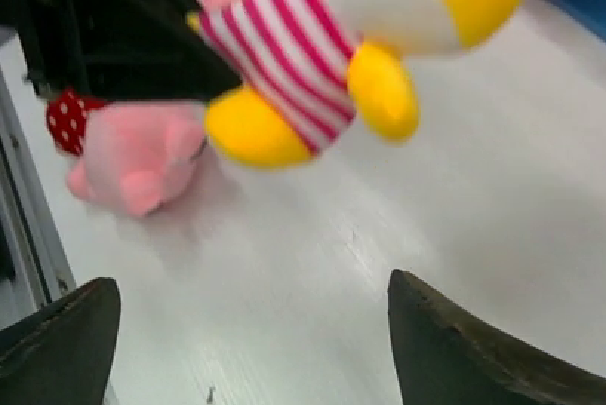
**If you faced the camera, which of your ears, right or left, would be nearer to the plush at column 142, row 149?
[a] left
[b] right**
b

**Is the plush neither left of the centre nor in the exact middle of the photo?
[a] yes
[b] no**
b

